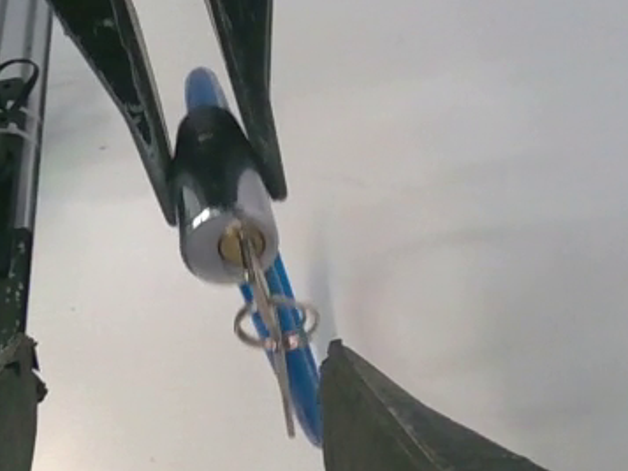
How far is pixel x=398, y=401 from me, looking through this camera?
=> Approximately 11.5 cm
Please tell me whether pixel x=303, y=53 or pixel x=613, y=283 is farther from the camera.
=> Pixel x=303, y=53
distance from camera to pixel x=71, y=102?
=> Approximately 60.0 cm
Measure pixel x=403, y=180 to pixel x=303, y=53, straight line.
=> Approximately 15.4 cm
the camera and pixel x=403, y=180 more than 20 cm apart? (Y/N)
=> Y
